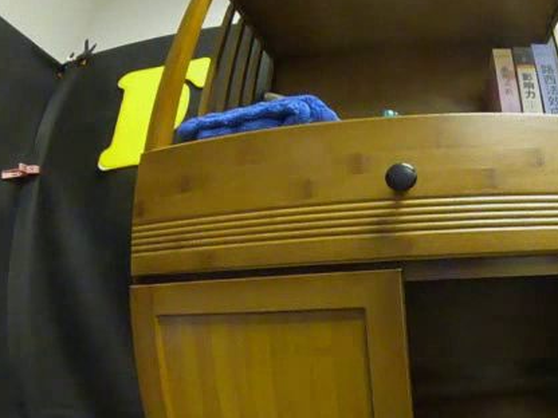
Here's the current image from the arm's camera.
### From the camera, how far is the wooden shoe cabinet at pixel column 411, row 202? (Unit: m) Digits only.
0.360

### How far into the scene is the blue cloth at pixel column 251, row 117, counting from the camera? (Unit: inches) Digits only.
19.6

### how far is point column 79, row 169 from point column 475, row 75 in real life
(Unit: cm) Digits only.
94.8

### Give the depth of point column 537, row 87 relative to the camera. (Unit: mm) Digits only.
576

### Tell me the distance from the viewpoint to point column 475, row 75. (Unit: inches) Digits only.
30.7

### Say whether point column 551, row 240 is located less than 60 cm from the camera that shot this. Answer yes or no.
Yes

